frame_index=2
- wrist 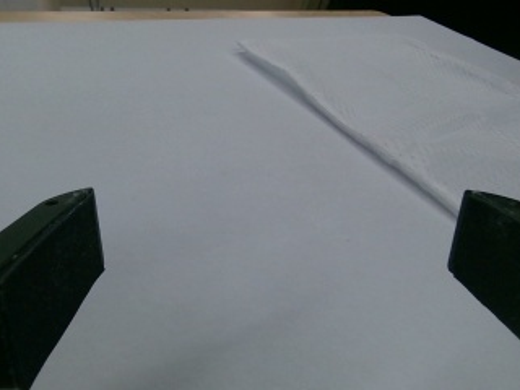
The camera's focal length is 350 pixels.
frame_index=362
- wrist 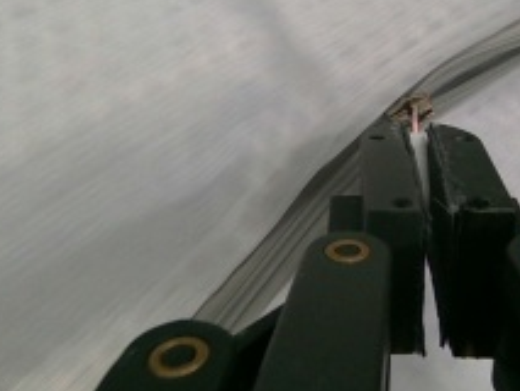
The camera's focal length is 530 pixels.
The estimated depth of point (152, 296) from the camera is 115 millimeters.
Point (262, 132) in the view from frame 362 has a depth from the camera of 139 millimeters.
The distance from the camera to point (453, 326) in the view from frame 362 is 79 millimeters.
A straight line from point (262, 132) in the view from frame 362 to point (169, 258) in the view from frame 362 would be 40 millimeters long.
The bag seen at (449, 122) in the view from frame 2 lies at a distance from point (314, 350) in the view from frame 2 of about 273 millimeters.
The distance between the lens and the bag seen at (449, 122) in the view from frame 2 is 338 millimeters.
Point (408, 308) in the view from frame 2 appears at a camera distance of 180 millimeters.
